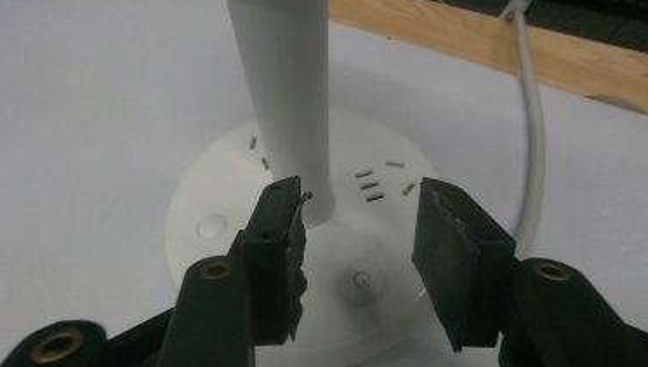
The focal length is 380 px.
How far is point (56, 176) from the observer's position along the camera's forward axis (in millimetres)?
207

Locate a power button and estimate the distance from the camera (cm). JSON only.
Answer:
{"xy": [357, 284], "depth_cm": 13.4}

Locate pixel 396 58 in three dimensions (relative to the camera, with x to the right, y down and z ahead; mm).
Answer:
(50, -85, 257)

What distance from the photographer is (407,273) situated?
13.5 cm

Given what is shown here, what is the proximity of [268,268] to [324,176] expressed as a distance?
0.064 metres

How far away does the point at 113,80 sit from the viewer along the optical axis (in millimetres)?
255

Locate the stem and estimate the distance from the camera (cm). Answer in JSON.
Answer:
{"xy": [285, 86], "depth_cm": 9.7}

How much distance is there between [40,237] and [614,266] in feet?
0.880

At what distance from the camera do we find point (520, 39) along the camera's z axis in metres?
0.256

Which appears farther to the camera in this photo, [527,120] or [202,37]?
[202,37]

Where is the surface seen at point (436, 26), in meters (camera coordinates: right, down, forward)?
(0.093, -0.129, 0.313)

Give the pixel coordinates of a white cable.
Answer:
(535, 138)

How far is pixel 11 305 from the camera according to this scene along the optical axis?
6.47 inches

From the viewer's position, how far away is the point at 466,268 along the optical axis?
2.86 inches

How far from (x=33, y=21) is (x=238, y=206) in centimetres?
28.4

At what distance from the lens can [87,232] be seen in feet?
0.607

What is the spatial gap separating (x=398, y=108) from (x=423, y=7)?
0.154 metres

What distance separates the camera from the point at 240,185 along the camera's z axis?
0.529 ft

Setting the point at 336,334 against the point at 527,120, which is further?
the point at 527,120

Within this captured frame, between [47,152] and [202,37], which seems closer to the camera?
[47,152]
